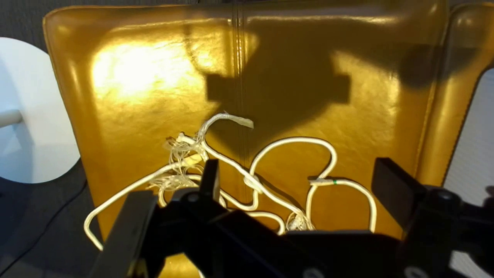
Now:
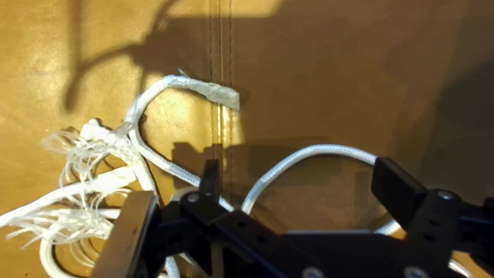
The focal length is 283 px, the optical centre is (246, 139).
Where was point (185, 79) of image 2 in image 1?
[227, 115]
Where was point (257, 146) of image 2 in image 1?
[261, 144]
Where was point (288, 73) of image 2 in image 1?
[275, 110]
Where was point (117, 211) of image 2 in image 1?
[195, 176]
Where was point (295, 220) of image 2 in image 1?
[280, 179]
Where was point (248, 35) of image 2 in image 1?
[256, 93]
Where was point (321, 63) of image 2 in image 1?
[291, 105]
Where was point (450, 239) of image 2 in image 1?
on the gripper
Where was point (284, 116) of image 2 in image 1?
[274, 130]
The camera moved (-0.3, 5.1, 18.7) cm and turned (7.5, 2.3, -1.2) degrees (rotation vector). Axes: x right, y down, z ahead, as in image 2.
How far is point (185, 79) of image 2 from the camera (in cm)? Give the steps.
In image 1: (227, 115)
Lens distortion: small
Without the rotation = (227, 115) rotated by (-7.5, -2.3, 1.2) degrees = (216, 152)
Parallax in y = 152 - 79 = 73 px
Pixels from centre = 152 - 139 = 13 px
Depth = (focal length · move down - pixels from centre · move ahead) / parallax = (283 · 5.1 - 13 · 18.7) / 73 = (1443.3 - 243.1) / 73 = 1200.2 / 73 = 16.4 cm
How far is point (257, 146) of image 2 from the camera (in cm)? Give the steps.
In image 1: (261, 144)
Lens distortion: small
Without the rotation = (261, 144) rotated by (-7.5, -2.3, 1.2) degrees = (249, 182)
Parallax in y = 182 - 146 = 36 px
Pixels from centre = 182 - 139 = 43 px
Depth = (focal length · move down - pixels from centre · move ahead) / parallax = (283 · 5.1 - 43 · 18.7) / 36 = (1443.3 - 804.1) / 36 = 639.2 / 36 = 17.8 cm
